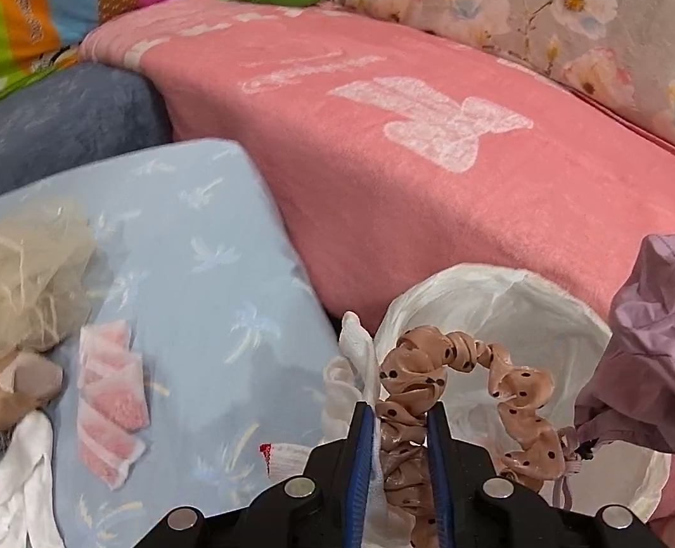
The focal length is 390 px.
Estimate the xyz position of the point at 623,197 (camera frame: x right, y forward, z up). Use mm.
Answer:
(378, 415, 116)

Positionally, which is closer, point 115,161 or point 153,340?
point 153,340

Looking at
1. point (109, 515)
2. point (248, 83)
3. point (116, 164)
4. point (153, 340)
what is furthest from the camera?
point (248, 83)

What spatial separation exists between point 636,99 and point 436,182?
0.690 meters

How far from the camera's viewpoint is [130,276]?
290 mm

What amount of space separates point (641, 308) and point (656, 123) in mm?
854

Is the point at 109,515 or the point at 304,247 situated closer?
the point at 109,515

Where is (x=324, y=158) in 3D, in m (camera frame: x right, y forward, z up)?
(-0.016, 0.414, 0.126)

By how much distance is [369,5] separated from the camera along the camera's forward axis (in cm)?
95.0

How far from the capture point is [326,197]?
440mm

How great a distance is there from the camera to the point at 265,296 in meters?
0.292

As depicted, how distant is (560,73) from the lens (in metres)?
0.735

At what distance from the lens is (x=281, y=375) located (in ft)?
0.813

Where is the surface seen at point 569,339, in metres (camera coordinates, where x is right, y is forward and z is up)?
(0.217, 0.316, -0.059)

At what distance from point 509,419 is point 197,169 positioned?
1.288 ft

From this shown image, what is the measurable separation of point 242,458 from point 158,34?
839 millimetres

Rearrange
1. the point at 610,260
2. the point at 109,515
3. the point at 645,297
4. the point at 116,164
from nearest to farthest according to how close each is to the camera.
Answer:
1. the point at 645,297
2. the point at 109,515
3. the point at 610,260
4. the point at 116,164

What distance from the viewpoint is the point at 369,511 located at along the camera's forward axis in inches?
4.19

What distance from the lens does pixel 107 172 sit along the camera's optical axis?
38.7 centimetres

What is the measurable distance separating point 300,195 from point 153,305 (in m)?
0.249

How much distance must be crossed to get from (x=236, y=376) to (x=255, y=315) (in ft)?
0.168

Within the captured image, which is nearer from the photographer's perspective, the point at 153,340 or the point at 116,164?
the point at 153,340

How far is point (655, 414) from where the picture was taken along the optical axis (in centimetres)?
10.2
